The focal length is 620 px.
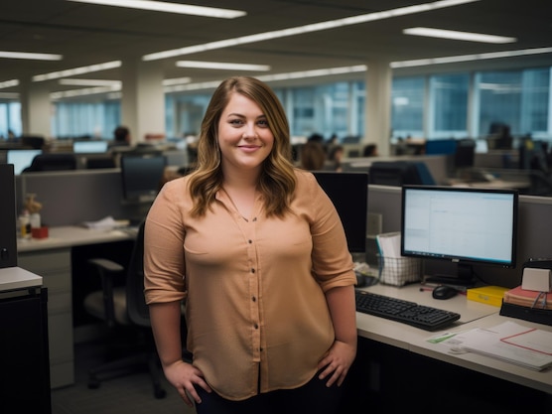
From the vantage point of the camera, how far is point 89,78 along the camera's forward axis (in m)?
14.0

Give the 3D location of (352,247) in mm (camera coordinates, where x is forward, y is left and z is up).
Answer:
(2538, -312, -165)

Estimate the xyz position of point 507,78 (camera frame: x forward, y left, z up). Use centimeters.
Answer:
(1247, -459, 254)

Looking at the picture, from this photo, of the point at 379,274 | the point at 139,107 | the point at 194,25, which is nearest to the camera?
the point at 379,274

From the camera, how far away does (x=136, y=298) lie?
2.96 meters

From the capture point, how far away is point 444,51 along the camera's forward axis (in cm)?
985

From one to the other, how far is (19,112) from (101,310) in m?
2.26

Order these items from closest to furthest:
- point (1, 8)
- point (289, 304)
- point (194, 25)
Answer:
point (289, 304)
point (1, 8)
point (194, 25)

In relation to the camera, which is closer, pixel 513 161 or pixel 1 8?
pixel 1 8

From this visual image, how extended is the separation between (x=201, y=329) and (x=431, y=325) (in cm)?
73

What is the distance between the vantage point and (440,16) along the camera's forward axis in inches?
268

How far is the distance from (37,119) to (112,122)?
1039cm

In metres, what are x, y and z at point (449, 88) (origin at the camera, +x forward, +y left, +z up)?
(13.55, -3.74, 2.55)

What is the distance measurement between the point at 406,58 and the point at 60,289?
8.78 metres

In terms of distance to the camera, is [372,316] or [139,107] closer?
[372,316]

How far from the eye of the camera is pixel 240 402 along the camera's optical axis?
5.09ft

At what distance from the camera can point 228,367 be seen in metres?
1.53

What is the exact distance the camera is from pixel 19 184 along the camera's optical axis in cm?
362

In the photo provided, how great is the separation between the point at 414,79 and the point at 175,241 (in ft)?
43.6

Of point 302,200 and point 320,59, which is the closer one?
point 302,200

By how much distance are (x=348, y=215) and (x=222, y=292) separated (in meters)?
1.13

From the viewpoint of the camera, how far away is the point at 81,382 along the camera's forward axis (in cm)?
325

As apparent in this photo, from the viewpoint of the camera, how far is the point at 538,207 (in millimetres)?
2215
